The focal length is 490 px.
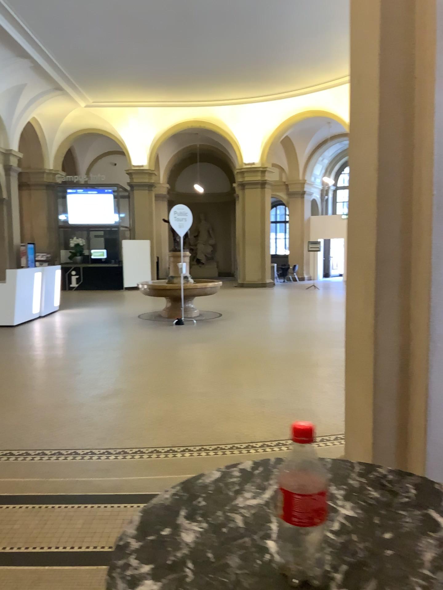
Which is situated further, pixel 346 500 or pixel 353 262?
pixel 353 262

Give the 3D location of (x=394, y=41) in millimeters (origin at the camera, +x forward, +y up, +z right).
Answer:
(2295, 1151, 810)

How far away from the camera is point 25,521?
281 cm

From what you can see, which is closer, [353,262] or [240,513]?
[240,513]

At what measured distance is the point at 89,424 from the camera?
4.29m

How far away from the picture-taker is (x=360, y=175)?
8.14ft

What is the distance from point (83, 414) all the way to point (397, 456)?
9.70ft

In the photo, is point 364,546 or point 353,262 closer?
point 364,546

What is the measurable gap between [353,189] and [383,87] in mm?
502

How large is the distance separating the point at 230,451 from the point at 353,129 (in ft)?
8.20

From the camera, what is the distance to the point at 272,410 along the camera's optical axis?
456cm

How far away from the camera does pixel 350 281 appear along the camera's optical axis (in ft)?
8.69

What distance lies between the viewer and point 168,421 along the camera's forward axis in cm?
433

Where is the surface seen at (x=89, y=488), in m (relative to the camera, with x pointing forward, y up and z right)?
(3.17, -1.29, -0.84)

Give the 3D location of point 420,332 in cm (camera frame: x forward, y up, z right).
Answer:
(228, -20, 92)

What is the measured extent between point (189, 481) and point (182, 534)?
15 cm

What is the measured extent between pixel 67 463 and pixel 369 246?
2.62 m

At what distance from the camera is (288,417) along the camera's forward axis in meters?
4.43

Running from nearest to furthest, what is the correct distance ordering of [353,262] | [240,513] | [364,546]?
[364,546] < [240,513] < [353,262]

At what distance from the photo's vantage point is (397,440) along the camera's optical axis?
249 cm

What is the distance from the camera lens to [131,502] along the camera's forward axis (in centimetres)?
299

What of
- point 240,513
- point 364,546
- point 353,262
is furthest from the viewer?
point 353,262

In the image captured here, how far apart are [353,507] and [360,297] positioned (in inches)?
73.0
